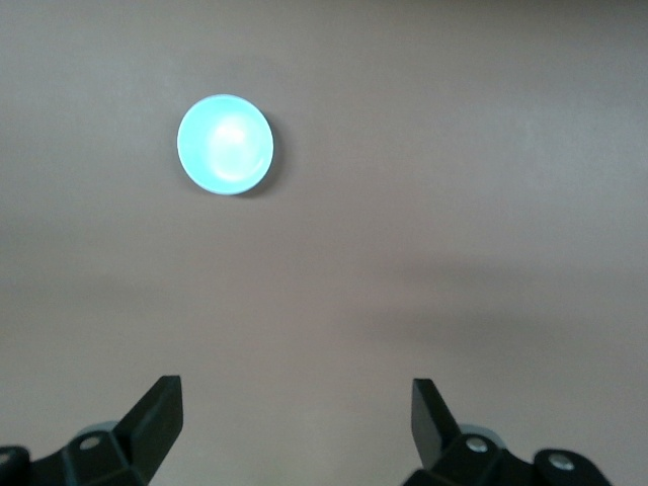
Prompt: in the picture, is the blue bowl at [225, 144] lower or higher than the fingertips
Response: Higher

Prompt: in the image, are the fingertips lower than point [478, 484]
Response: No

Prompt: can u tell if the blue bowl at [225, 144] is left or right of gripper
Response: Left

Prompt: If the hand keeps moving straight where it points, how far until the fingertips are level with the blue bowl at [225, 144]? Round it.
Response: Roughly 38 centimeters

